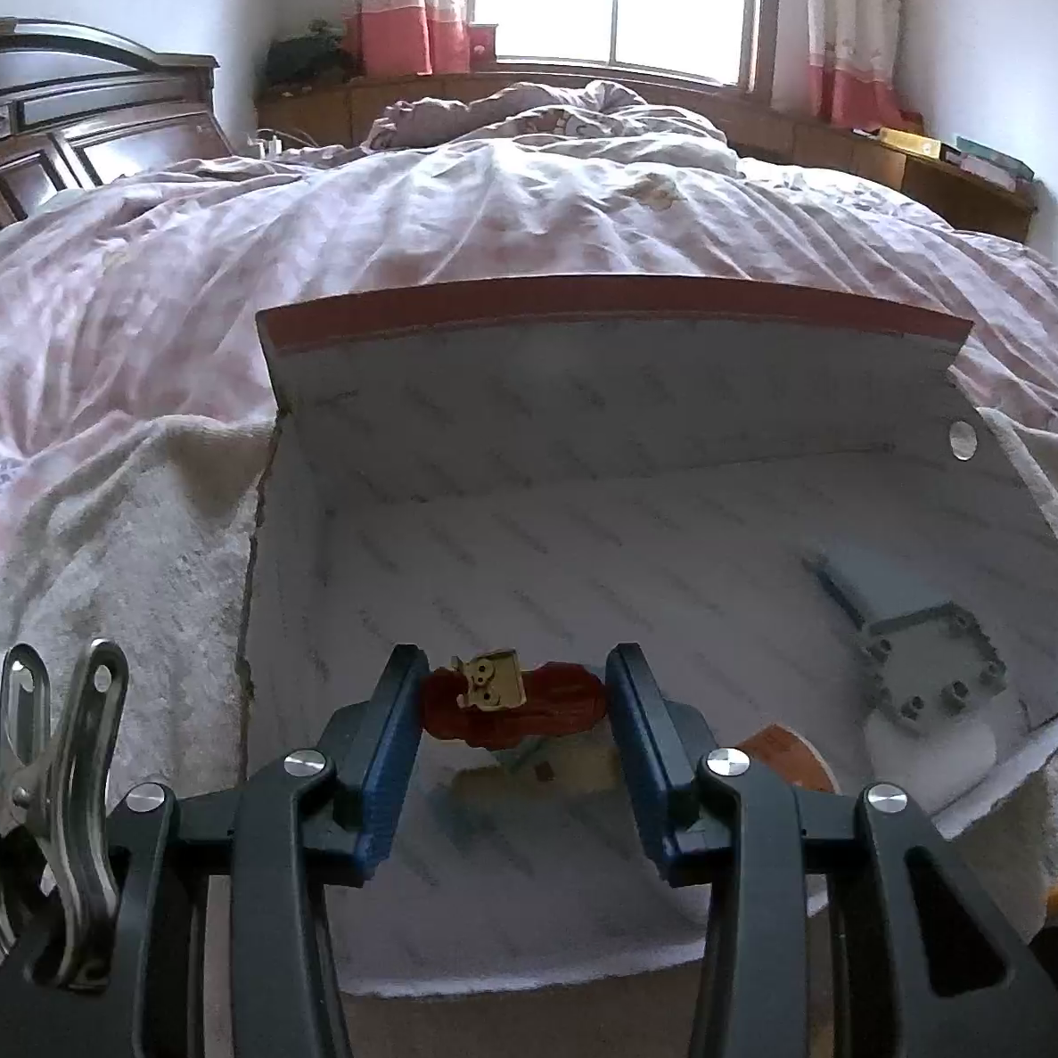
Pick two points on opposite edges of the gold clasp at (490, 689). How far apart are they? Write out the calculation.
Physical size ≈ 1.2 cm
Edges: (484, 654), (495, 711)
Size in pixels = sqrt((495 - 484)^2 + (711 - 654)^2) = 58 px
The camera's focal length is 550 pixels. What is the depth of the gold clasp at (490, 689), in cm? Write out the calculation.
Distance from the camera = focal length * physical size / size in pixels = 550 * 1.2 / 58 = 11.4 cm
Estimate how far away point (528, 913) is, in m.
0.119
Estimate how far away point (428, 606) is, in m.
0.180
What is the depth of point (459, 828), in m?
0.135
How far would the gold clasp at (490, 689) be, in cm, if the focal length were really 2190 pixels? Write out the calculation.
Distance from the camera = focal length * physical size / size in pixels = 2190 * 1.2 / 58 = 45.3 cm
